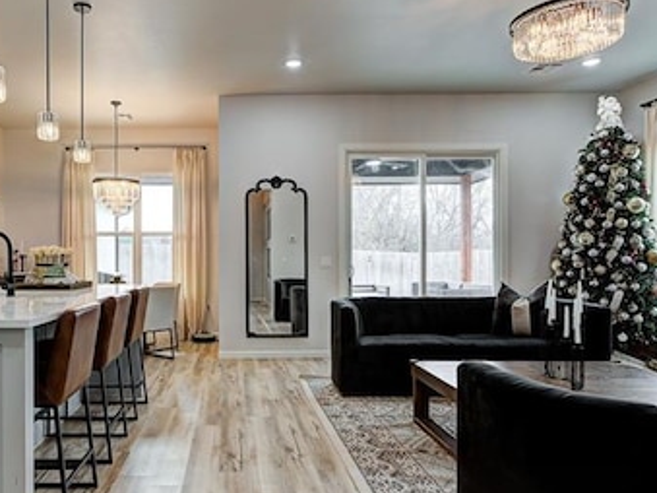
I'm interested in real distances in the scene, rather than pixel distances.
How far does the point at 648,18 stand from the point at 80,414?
5.43 metres

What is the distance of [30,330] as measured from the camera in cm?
194

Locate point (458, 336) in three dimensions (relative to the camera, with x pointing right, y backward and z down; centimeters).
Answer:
(111, -520, 82)

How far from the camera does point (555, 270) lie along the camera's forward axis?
648 cm

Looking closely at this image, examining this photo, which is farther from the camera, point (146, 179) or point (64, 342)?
point (146, 179)

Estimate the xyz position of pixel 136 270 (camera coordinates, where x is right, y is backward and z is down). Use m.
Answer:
(-2.89, -7.92, 0.36)

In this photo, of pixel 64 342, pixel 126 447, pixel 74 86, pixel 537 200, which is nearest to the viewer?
pixel 64 342

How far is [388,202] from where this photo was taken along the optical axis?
698 centimetres

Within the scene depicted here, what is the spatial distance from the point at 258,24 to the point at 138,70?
165 cm

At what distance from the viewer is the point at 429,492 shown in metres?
2.78

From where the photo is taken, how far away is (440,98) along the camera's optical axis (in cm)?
706

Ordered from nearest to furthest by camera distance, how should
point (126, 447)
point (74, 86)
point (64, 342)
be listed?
point (64, 342), point (126, 447), point (74, 86)

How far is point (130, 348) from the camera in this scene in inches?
166

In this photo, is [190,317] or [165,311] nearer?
[165,311]

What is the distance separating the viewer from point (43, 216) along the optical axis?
7692 mm

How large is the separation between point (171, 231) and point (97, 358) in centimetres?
537

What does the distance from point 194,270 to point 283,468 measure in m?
5.21

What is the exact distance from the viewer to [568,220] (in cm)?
648

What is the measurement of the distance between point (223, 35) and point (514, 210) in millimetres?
4087

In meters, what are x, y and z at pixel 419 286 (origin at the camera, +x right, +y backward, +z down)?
(1.04, -6.99, 0.50)

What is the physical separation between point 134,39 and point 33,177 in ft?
13.3

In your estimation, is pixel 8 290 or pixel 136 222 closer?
pixel 8 290

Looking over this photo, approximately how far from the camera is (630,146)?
624 cm
